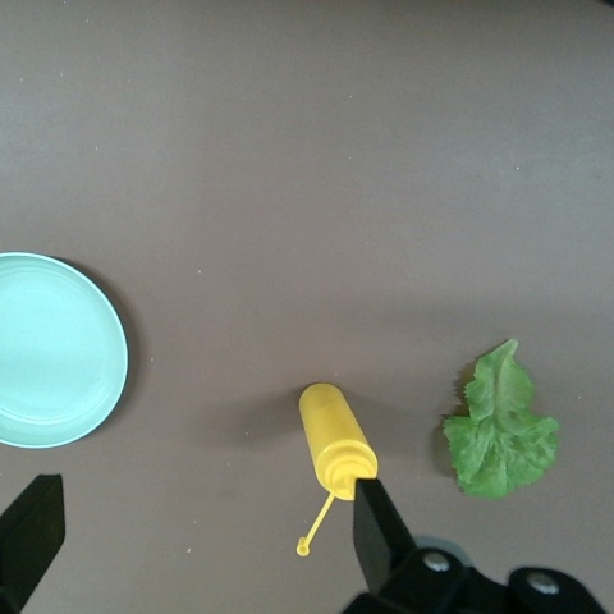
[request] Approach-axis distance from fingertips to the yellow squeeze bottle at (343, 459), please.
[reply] Projected onto the approach axis, the distance from the fingertips to the yellow squeeze bottle at (343, 459) comes to 0.197 meters.
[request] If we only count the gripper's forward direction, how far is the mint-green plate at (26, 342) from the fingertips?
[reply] The forward offset of the mint-green plate at (26, 342) from the gripper's fingertips along the tool axis is 0.336 meters.
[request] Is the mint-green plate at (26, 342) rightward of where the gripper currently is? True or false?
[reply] False.
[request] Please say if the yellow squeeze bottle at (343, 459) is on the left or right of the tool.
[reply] Compared with the jaws, the yellow squeeze bottle at (343, 459) is off to the right.
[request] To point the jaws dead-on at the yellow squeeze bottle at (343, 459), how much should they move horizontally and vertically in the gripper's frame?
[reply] To center the yellow squeeze bottle at (343, 459) on the tool axis, the gripper moves 0.085 meters to the right and 0.077 meters down.
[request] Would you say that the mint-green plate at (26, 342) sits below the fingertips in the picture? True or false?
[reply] False.
